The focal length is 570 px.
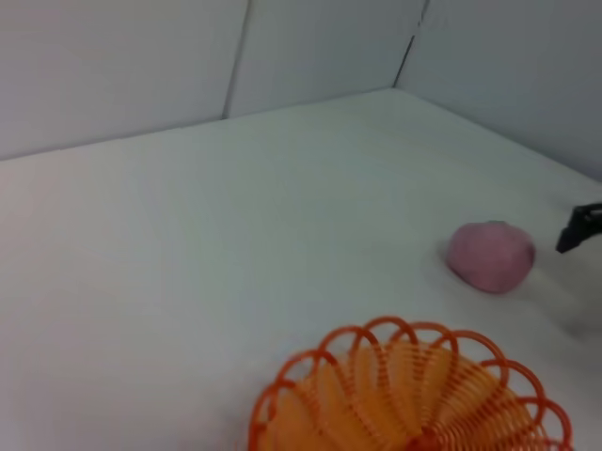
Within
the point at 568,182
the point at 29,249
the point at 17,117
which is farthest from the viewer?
the point at 568,182

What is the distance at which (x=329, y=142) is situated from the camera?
619 mm

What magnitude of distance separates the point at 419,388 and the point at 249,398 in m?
0.093

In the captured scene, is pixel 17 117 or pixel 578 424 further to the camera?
pixel 17 117

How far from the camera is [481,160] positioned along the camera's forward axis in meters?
0.704

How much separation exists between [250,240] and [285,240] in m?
0.028

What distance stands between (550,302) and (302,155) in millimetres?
260

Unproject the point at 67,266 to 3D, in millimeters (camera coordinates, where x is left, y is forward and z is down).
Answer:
(135, 343, 23)

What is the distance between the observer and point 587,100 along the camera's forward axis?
2.425ft

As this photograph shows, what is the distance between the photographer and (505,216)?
22.81 inches

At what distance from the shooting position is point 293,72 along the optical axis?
636 mm

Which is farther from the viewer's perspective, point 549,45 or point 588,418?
point 549,45

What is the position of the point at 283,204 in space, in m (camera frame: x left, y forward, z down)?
(0.009, 0.477, -0.020)

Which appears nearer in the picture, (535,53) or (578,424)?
(578,424)

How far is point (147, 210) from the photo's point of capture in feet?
1.359

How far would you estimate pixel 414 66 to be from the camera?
84.3 centimetres

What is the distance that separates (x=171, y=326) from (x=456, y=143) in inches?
20.48

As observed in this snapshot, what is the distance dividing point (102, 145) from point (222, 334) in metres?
0.229

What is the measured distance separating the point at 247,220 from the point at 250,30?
0.687 feet

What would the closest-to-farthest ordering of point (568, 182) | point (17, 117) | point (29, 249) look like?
point (29, 249)
point (17, 117)
point (568, 182)

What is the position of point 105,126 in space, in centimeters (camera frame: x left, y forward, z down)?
(15.6, 47.7, -8.5)

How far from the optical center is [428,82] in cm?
84.0

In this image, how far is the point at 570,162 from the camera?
2.543 feet
